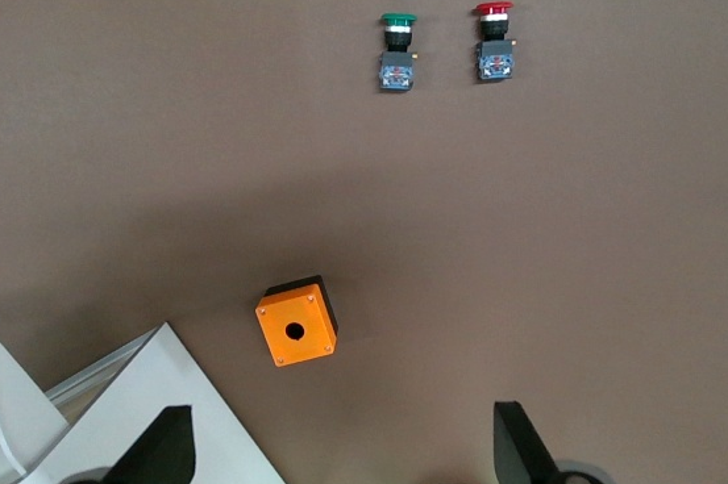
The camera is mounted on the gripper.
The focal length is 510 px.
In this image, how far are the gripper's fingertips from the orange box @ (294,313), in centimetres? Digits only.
43.0
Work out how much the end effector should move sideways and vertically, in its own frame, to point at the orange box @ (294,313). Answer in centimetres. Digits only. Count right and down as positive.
(-8.2, 8.8)
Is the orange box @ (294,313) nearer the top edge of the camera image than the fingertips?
yes
